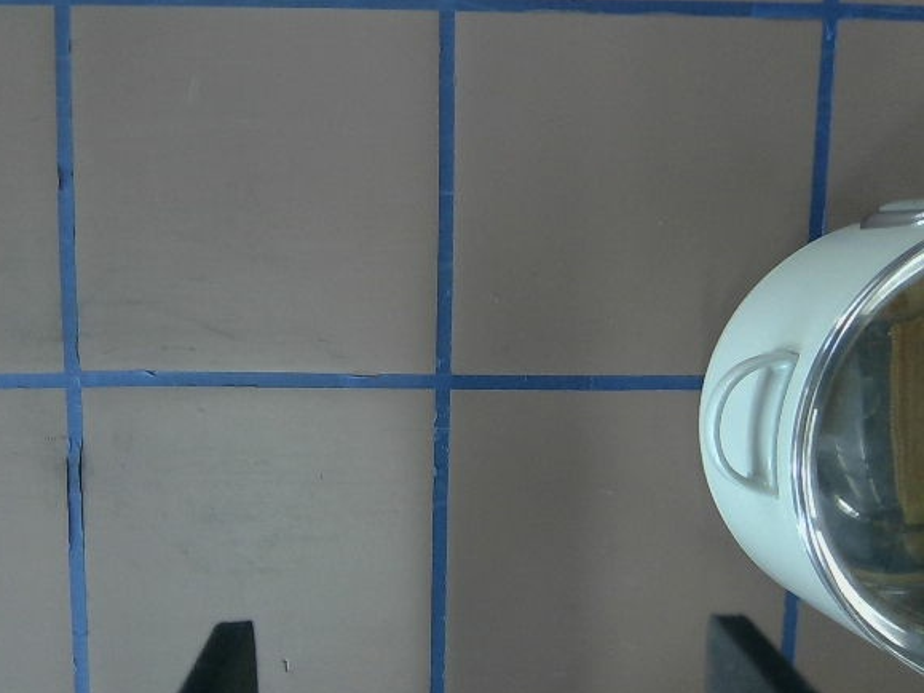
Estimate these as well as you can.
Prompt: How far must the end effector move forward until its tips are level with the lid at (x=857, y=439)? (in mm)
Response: 294 mm

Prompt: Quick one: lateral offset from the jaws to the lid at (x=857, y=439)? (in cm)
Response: 26.0 cm to the right

